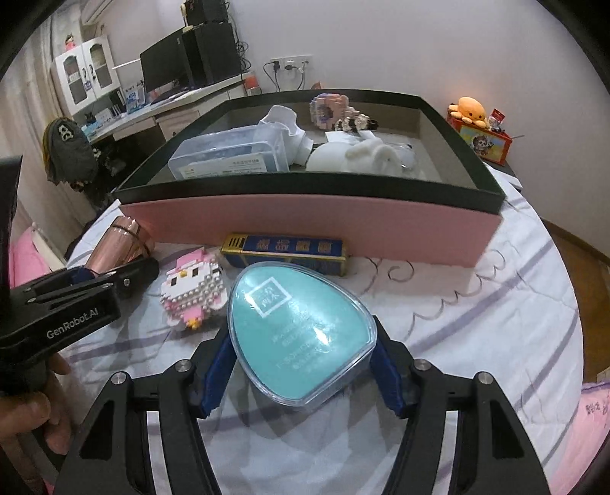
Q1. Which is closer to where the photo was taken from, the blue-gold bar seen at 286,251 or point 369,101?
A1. blue-gold bar seen at 286,251

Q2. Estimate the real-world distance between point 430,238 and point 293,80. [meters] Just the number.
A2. 1.365

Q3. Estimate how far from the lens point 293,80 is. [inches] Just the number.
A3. 40.9

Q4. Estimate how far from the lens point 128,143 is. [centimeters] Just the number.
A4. 127.4

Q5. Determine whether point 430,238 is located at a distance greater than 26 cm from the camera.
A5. no

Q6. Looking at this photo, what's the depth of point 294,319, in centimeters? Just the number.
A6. 9.4

